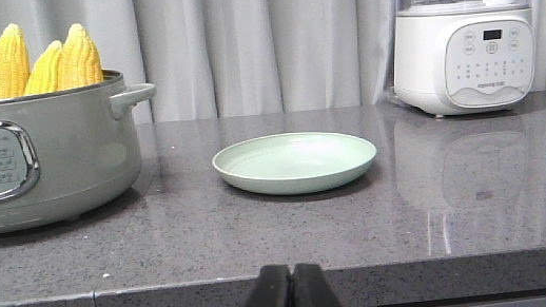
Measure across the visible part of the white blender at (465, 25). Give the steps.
Real size: about 21.9 cm
Opposite edges: (395, 25), (530, 25)
Apparent size = 530 - 395 = 135 px
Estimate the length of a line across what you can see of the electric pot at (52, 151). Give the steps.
Real size: about 12.3 cm
Opposite edges: (40, 95), (68, 218)
Apparent size = sqrt((68 - 40)^2 + (218 - 95)^2) = 126 px
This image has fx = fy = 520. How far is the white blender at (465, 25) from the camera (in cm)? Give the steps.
Depth = focal length * real size / apparent size = 520 * 21.9 / 135 = 84.4 cm
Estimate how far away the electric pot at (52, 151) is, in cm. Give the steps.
Depth = focal length * real size / apparent size = 520 * 12.3 / 126 = 50.8 cm
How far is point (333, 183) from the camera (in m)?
0.569
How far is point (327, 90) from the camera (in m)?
1.042
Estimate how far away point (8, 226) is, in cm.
50.4
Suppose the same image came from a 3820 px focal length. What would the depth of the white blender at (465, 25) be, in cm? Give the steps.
Depth = focal length * real size / apparent size = 3820 * 21.9 / 135 = 619.7 cm
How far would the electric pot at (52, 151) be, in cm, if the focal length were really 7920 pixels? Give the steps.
Depth = focal length * real size / apparent size = 7920 * 12.3 / 126 = 773.1 cm
